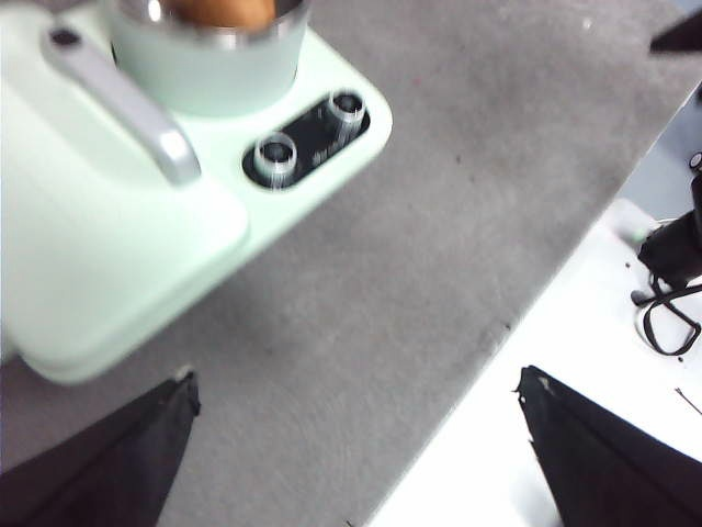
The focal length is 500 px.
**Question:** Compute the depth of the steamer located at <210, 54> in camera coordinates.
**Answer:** Approximately 342 millimetres.

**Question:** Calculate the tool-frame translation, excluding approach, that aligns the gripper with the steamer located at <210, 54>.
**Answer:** Left 103 millimetres, up 85 millimetres.

